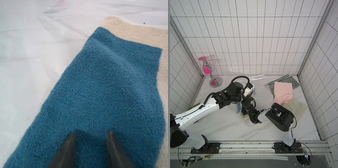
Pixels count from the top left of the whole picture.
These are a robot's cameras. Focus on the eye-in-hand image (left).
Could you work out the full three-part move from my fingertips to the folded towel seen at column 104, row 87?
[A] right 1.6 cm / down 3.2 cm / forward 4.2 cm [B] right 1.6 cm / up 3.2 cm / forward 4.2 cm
B
